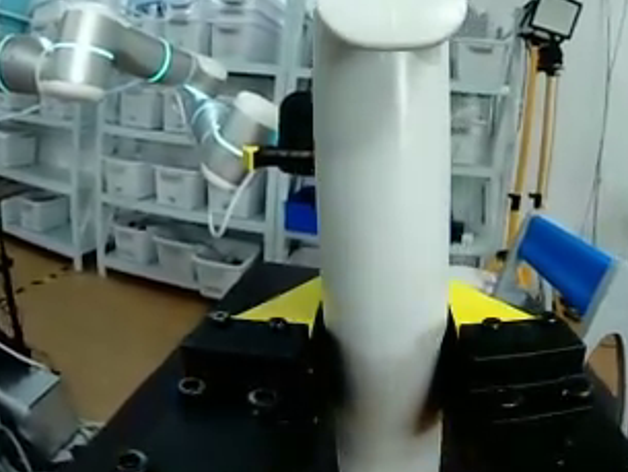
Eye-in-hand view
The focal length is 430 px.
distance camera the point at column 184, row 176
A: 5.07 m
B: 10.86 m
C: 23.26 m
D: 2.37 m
D
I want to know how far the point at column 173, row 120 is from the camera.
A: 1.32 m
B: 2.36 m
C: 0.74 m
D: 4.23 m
B
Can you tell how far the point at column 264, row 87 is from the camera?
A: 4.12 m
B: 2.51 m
B
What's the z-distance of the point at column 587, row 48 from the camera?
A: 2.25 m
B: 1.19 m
A
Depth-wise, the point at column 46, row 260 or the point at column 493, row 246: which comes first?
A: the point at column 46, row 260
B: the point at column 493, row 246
B
